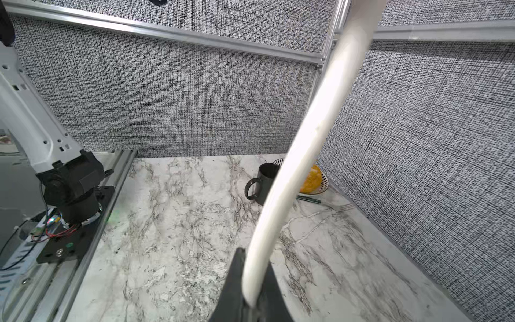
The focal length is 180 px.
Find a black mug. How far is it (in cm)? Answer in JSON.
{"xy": [269, 169], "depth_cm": 55.5}
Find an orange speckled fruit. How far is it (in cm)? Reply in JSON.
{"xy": [313, 180], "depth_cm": 59.3}
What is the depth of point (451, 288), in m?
0.42
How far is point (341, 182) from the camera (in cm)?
71.3
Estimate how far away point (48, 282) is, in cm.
31.0
